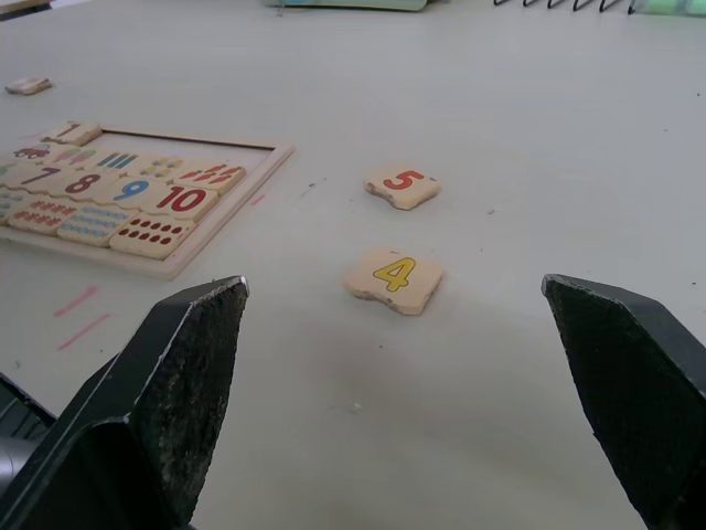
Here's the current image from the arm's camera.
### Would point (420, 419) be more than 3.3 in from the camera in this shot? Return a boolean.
true

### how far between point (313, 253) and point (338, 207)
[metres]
0.038

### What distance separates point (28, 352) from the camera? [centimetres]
17.0

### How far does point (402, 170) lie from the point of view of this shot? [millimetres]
239

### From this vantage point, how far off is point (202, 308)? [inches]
3.0

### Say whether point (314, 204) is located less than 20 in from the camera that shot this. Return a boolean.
true

